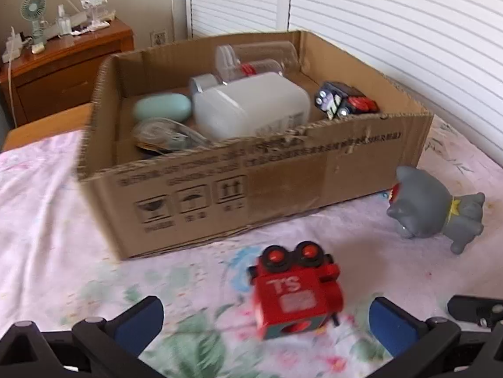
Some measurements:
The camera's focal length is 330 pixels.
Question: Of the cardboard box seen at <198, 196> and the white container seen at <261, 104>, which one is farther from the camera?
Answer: the white container

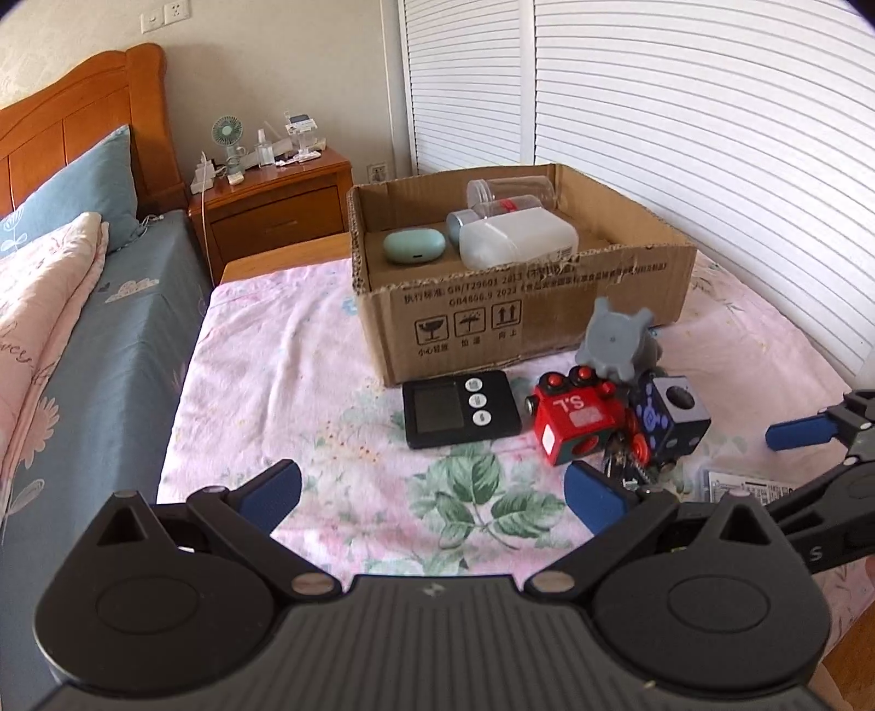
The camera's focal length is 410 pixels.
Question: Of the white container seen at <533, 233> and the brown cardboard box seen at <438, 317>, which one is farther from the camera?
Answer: the white container

